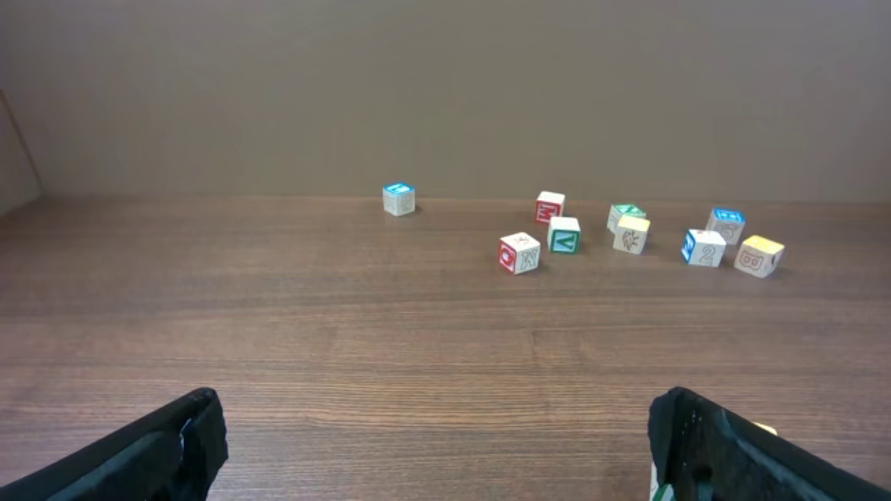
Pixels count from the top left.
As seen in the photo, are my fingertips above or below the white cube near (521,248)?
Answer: The fingertips appear below the white cube near (521,248) in the photo.
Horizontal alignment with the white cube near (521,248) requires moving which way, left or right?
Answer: Going by the photo, right.
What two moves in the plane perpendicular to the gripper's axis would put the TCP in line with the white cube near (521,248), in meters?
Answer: It's 0.073 meters to the right and 0.122 meters down in the gripper's frame.
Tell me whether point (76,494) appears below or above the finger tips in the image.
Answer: Point (76,494) appears below the finger tips in the image.
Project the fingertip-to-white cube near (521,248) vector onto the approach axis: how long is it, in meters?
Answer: Estimated 0.334 meters.
